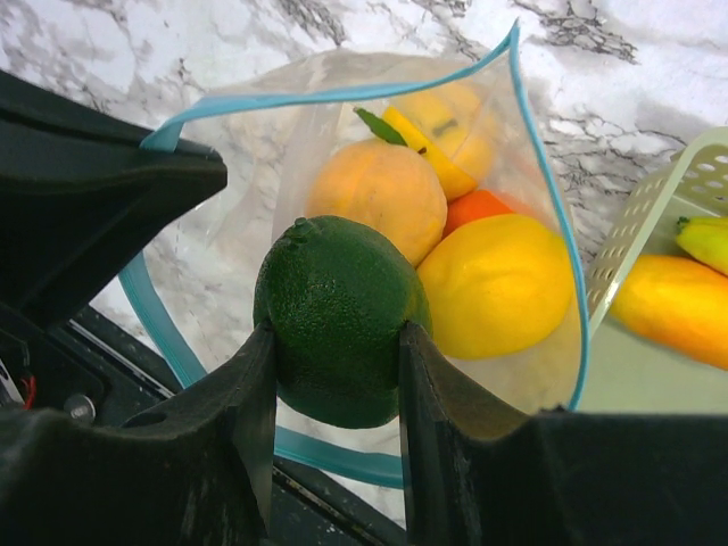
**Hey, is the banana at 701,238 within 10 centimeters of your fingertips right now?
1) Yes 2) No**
2

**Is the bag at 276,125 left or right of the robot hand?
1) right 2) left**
2

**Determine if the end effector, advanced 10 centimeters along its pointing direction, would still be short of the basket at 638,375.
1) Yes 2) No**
2

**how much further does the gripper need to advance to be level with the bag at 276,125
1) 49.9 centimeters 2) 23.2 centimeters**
2

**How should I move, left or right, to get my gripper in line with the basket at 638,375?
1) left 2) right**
2

